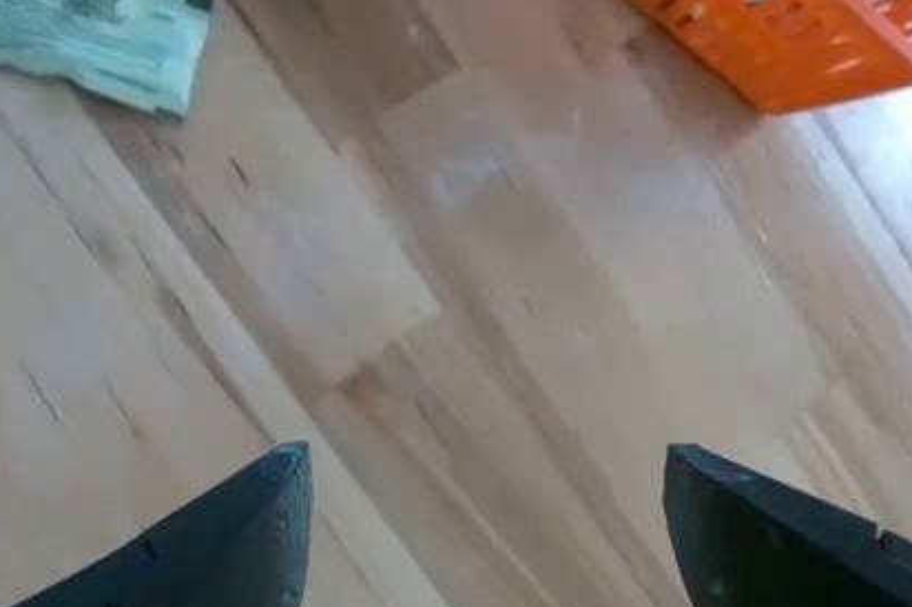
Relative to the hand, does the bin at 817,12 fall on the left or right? right
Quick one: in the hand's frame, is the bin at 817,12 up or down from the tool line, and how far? up: 7.0 cm
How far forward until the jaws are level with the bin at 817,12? 8.3 cm
